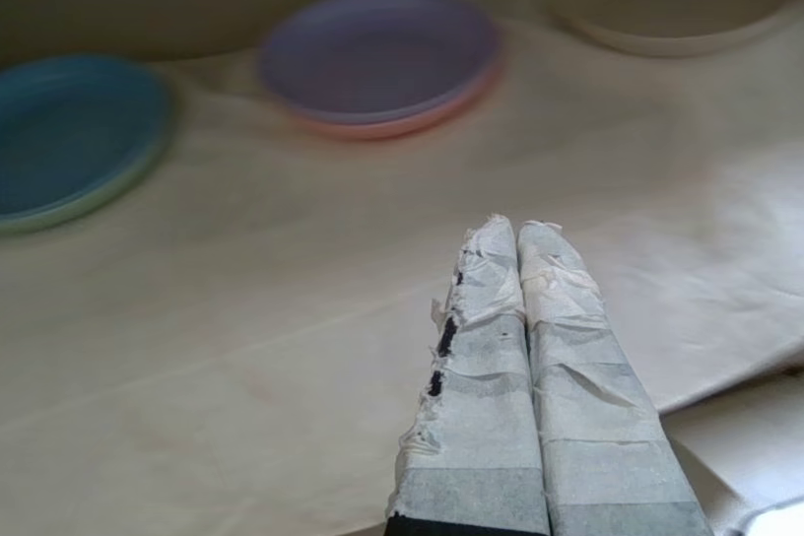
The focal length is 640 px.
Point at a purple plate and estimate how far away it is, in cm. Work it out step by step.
Pixel: (384, 50)
Edge pixels: (261, 76), (497, 33)
Apparent size = sqrt((497 - 261)^2 + (76 - 33)^2) = 240 px
Physical size: about 20.0 cm
Distance = focal length * physical size / apparent size = 640 * 20.0 / 240 = 53.3 cm
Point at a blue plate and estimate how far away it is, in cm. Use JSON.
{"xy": [42, 142], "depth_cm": 52.7}
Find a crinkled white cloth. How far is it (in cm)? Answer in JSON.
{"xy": [178, 341], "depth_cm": 44.5}
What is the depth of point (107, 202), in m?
0.477
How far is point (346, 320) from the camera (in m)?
0.456
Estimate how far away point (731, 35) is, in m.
0.499
